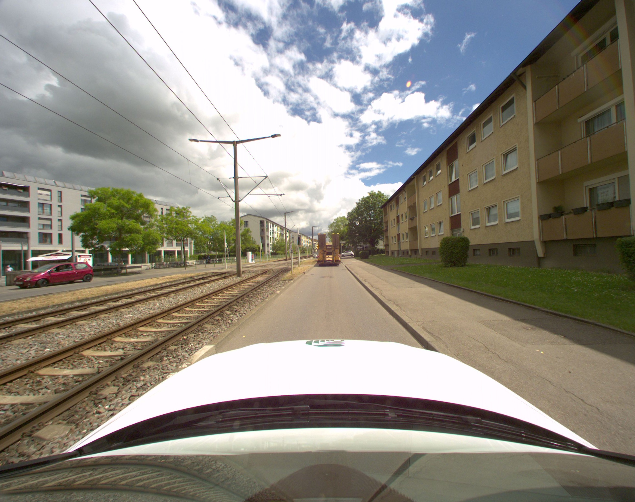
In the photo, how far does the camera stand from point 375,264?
23065 millimetres

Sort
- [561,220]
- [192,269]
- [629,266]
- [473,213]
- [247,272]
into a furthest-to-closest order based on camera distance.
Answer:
[192,269] → [247,272] → [473,213] → [561,220] → [629,266]

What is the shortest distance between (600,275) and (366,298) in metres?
7.36

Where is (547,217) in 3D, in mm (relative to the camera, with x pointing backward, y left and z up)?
(-10787, -10256, 1433)

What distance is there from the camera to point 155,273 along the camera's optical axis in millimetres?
23345

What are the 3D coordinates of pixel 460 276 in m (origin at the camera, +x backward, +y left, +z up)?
(-10.26, -5.99, -1.16)

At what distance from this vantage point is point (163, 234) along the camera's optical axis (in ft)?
91.5

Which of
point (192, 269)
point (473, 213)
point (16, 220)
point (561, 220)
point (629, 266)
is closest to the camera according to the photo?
point (629, 266)

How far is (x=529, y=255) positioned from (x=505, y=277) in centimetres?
500

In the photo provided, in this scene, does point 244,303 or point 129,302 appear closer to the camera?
point 244,303

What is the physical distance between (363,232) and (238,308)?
42626 mm

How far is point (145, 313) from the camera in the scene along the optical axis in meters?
7.15

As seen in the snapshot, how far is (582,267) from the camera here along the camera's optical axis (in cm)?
950

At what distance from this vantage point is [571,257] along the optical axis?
9.98 meters

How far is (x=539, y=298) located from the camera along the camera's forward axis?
5.77 m

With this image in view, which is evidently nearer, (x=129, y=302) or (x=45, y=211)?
(x=129, y=302)

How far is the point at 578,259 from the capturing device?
9705 millimetres

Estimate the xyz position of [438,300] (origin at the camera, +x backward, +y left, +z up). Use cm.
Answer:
(-643, -315, -136)

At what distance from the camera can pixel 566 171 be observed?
390 inches

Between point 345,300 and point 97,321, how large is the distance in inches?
271

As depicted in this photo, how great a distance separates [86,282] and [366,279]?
1940cm

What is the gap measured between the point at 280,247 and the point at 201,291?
6734 centimetres
